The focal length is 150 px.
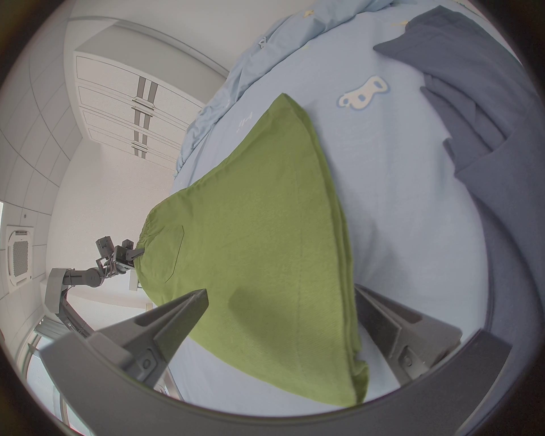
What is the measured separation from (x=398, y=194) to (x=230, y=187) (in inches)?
6.86

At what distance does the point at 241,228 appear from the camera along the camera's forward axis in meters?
0.148

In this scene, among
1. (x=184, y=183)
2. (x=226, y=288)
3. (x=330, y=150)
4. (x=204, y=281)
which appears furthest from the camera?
(x=184, y=183)

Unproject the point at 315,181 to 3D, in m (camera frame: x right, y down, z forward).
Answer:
(0.031, -0.026, 0.101)

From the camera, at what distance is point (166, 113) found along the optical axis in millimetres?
991

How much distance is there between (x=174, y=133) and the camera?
1.261 metres

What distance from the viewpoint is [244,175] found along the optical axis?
169 mm

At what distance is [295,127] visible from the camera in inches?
4.96

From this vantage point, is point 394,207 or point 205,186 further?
point 205,186

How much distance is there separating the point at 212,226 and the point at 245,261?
87mm

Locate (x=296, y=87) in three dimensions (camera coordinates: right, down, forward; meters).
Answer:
(0.035, -0.192, 0.171)

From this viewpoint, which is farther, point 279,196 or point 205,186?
point 205,186

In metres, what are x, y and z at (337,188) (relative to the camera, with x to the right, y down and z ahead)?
(0.045, -0.021, 0.095)

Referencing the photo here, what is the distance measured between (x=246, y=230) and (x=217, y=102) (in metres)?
0.595

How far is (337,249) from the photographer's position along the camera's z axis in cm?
8.0

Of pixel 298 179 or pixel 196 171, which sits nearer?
pixel 298 179

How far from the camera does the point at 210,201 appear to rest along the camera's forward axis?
0.711 ft

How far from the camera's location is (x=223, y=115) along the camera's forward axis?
0.467 meters

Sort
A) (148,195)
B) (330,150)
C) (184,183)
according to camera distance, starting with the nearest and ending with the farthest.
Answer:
(330,150) → (184,183) → (148,195)

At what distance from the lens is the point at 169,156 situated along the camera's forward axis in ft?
5.547

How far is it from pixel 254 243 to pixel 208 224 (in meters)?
0.105

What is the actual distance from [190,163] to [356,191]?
30.93 inches

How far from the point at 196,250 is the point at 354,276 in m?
0.205
